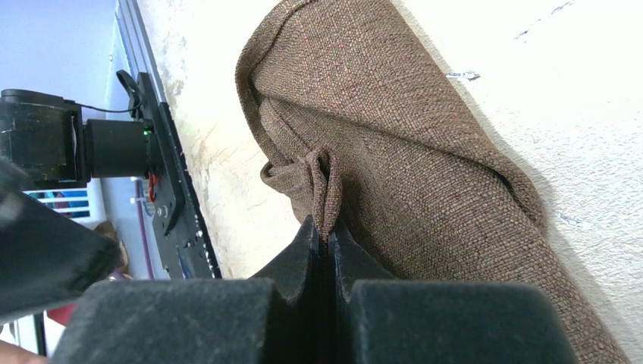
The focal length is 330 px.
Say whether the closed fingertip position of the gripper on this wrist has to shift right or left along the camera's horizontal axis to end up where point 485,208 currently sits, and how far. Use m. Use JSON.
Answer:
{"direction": "right", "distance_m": 0.047}

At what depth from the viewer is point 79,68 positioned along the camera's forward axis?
0.559 metres

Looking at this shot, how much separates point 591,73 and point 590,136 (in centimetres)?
1.7

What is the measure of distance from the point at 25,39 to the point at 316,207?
2.065 ft

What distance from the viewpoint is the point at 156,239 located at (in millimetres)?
398

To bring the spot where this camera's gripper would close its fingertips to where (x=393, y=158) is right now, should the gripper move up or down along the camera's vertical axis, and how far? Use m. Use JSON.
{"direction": "up", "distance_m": 0.025}

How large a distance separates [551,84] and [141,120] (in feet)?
1.292

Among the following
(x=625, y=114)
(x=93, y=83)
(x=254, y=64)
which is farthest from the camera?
(x=93, y=83)

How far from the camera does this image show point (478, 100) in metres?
0.108

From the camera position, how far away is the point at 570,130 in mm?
90

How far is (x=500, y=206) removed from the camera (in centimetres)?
9.3

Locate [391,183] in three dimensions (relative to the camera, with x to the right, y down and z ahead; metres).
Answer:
(0.021, -0.002, 0.111)

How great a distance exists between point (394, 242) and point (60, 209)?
2.359 feet

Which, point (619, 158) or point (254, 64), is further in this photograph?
point (254, 64)

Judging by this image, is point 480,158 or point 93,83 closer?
point 480,158

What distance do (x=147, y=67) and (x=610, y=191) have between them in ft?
1.555

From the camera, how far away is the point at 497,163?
3.60 inches

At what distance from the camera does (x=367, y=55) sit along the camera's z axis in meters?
0.110

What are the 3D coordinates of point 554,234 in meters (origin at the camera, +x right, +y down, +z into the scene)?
(0.066, 0.014, 0.094)

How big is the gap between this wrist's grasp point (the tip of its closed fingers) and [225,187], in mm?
138

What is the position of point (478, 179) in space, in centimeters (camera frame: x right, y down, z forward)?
(4.4, -0.2, 9.5)

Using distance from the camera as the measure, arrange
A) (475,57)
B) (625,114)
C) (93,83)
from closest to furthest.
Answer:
(625,114), (475,57), (93,83)

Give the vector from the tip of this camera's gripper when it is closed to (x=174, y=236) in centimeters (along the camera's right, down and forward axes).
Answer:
(-16.4, 3.7, 20.3)

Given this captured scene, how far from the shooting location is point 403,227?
112 mm

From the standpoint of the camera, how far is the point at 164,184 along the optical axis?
0.347m

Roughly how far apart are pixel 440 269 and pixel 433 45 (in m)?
0.079

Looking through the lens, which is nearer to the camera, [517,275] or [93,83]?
[517,275]
